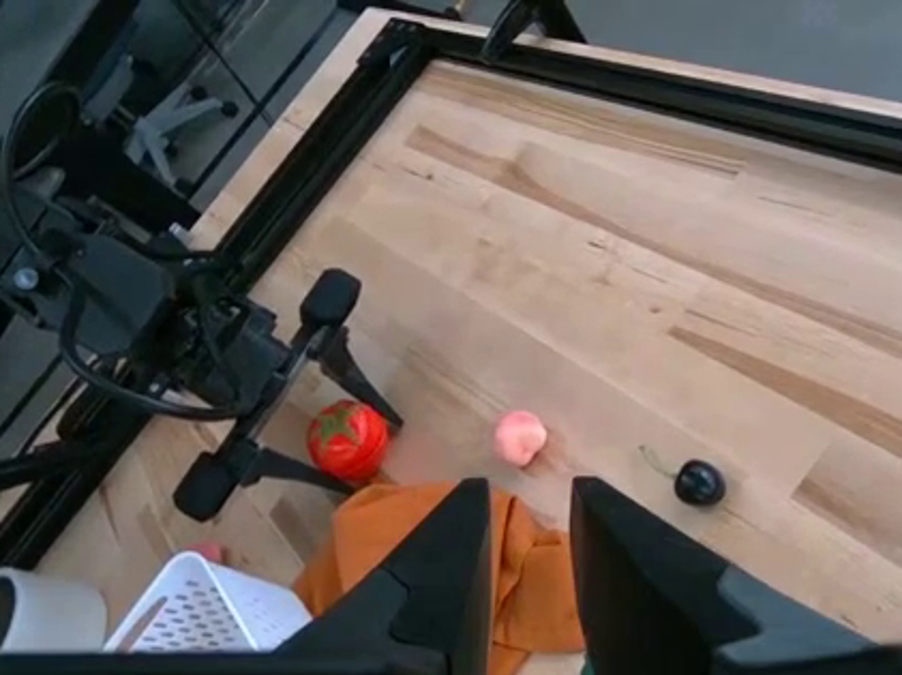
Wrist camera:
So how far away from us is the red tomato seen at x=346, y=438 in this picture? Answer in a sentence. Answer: The red tomato seen at x=346, y=438 sits about 467 millimetres away.
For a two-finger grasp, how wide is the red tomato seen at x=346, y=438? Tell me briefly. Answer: Probably around 52 millimetres.
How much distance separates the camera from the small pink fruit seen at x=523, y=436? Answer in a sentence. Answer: It's about 417 millimetres away.
